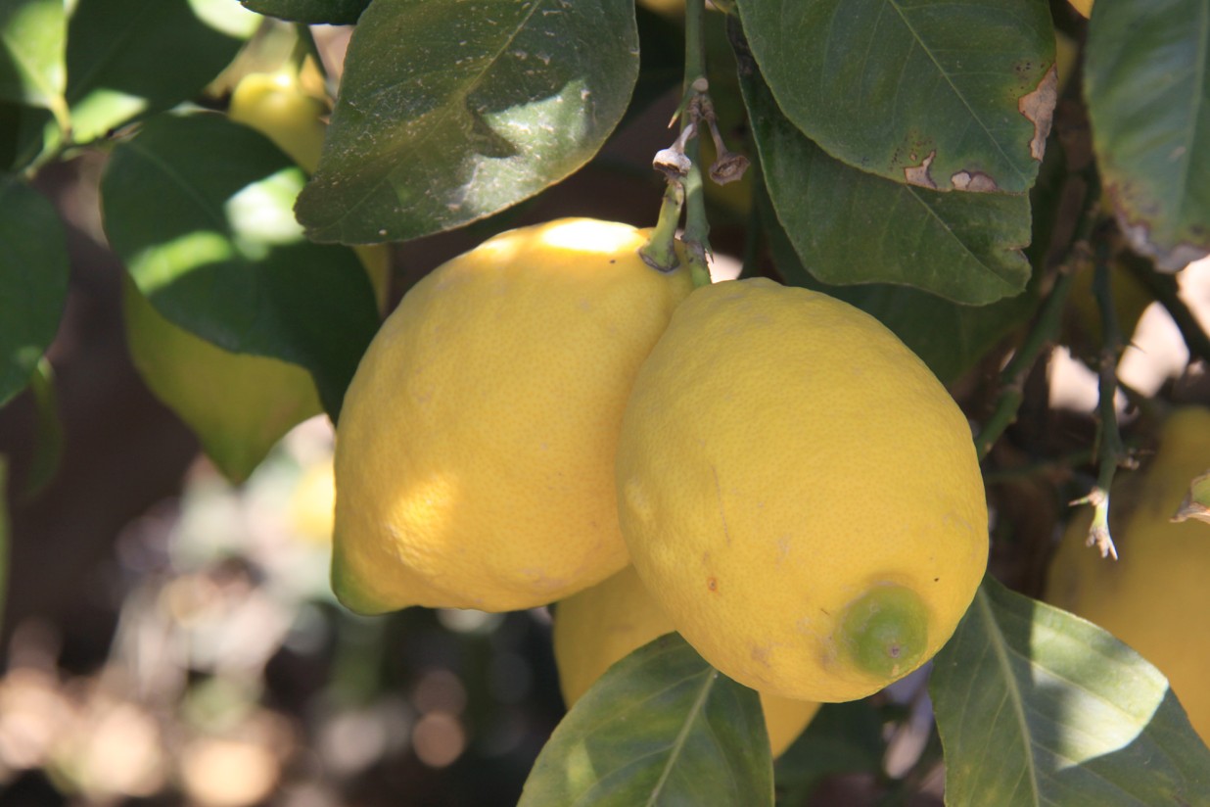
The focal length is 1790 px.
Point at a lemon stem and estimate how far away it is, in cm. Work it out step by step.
Pixel: (1106, 407)
Edge pixels: (1103, 241), (1106, 555)
Apparent span = √((1106 − 1103)² + (555 − 241)²) = 314 px
True span ≈ 6.6 cm
Distance from the camera = focal length × true span ÷ apparent span = 1790 × 6.6 ÷ 314 = 37.6 cm
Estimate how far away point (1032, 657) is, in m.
0.35
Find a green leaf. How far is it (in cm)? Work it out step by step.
Pixel: (236, 248)
Edge pixels: (124, 142), (354, 369)
Apparent span = √((354 − 124)² + (369 − 142)²) = 323 px
True span ≈ 7.0 cm
Distance from the camera = focal length × true span ÷ apparent span = 1790 × 7.0 ÷ 323 = 38.8 cm
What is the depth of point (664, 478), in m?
0.30
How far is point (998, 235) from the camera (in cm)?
33.6
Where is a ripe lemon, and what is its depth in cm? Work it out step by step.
Pixel: (799, 493)
Edge pixels: (708, 286), (886, 682)
Apparent span = √((886 − 708)² + (682 − 286)²) = 434 px
True span ≈ 7.2 cm
Distance from the camera = focal length × true span ÷ apparent span = 1790 × 7.2 ÷ 434 = 29.7 cm
